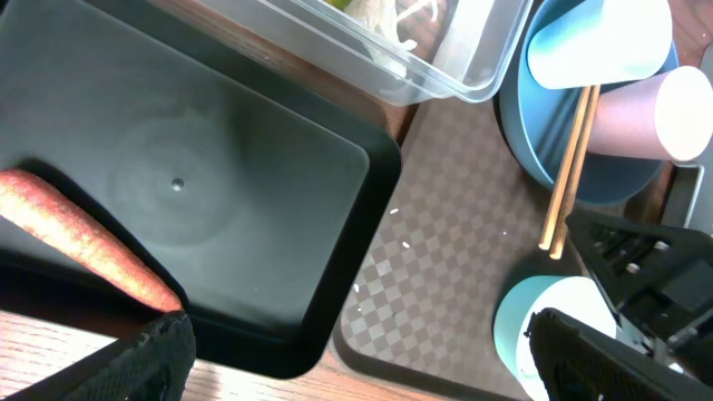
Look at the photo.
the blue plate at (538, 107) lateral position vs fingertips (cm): 17 to the right
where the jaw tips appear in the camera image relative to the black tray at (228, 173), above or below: below
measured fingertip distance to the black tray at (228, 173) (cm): 20
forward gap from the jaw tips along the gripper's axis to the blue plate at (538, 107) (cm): 28
